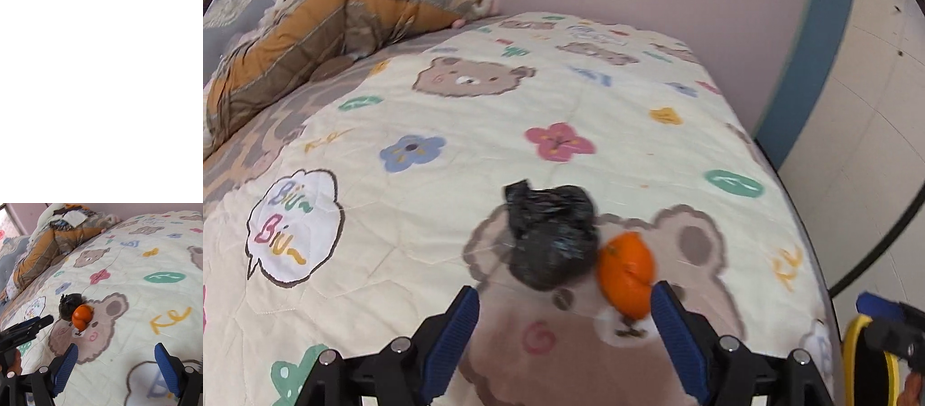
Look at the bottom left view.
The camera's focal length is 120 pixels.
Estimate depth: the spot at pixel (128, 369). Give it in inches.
6.7in
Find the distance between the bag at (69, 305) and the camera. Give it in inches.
12.3in
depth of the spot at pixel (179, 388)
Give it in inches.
2.0in
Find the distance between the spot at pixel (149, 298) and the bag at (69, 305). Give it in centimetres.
19.4cm
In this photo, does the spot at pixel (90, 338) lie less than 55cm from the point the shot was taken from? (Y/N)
Y
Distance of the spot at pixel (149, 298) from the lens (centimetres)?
25.2cm
